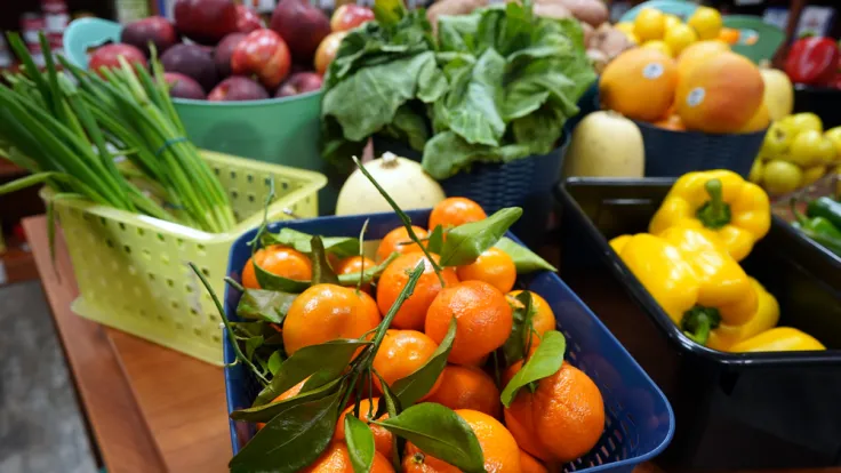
depth of the yellow bell pepper located at 690,279: 580mm
depth of the black plastic crate located at 702,375: 491mm
depth of the orange fruit located at 558,416: 419mm
